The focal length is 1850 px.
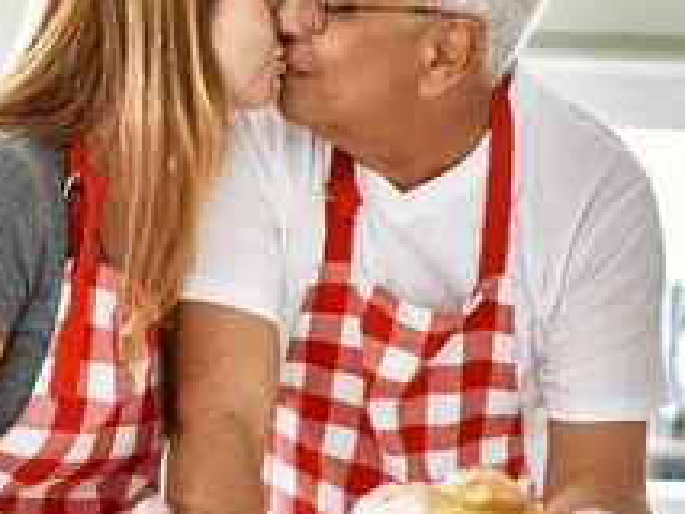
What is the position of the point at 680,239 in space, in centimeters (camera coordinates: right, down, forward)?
(55, -3, 310)

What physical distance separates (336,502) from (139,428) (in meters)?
0.28

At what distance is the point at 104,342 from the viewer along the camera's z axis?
1.53m

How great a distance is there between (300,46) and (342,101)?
0.07 meters

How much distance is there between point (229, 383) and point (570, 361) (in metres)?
0.35

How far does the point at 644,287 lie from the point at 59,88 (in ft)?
2.00

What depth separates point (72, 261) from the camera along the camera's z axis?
1512 millimetres

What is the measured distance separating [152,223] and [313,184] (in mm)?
253

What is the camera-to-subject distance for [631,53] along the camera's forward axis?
2.67 metres

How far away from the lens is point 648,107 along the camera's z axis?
2956mm

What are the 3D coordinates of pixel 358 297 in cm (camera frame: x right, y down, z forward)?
(1, 4, 176)

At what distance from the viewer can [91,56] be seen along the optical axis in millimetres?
1546

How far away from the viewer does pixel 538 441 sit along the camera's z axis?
201 cm

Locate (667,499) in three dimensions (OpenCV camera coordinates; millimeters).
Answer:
(442, 331, 2535)

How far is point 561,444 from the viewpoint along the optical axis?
1.78m

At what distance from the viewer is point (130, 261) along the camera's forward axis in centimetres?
155

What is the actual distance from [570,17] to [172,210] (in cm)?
121

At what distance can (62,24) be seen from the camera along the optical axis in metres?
1.54
